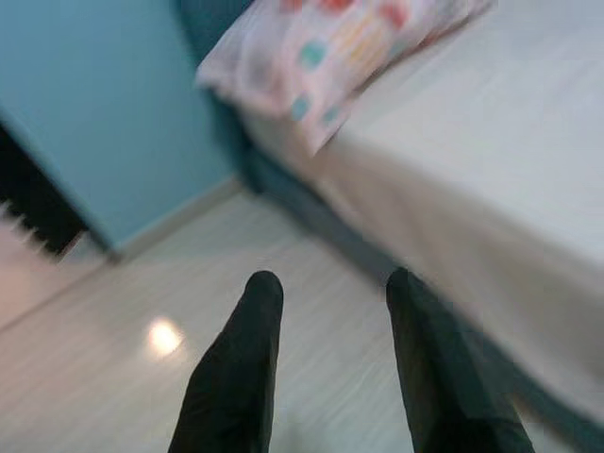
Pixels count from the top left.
(1) By what amount is the point at (277, 45) deeper than the point at (589, 295), in metres?
Solution: approx. 0.229 metres
(2) Please tell me the depth of the point at (316, 40) as seen from the camera. Report lengths in metres.
Solution: approx. 0.650 metres
(3) What is the Euclidean distance between the point at (316, 40) and the point at (566, 260), in metres?
Solution: approx. 0.500 metres
(4) Please estimate how far the point at (277, 45) lies from the point at (395, 55). Report lengths in metres.
Solution: approx. 0.225 metres
(5) I'd like the distance from the camera to the point at (566, 260). Report lengths in metres.
Solution: approx. 0.456 metres
(6) camera to the point at (511, 260) longer than camera to the point at (395, 55)? Write 1 for yes and 0 for no.
Solution: 0
(7) How far does the camera sit from the point at (561, 99), in metres?
Solution: approx. 0.629 metres
(8) Distance between the point at (561, 99) and the point at (511, 260) please
Report lengths in metres.
Solution: approx. 0.316 metres
